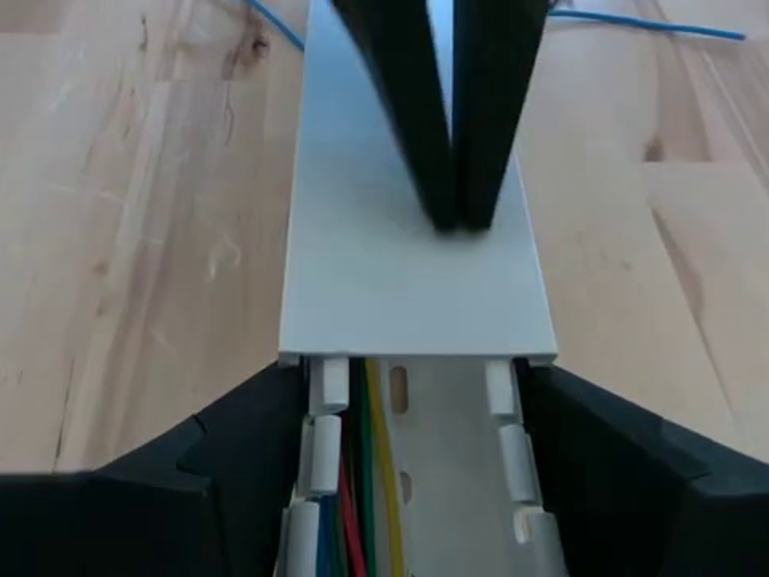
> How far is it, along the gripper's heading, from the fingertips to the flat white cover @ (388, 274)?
0.7 cm
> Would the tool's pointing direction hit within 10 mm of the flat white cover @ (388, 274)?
No
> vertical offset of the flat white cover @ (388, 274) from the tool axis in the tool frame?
Up: 2.2 cm
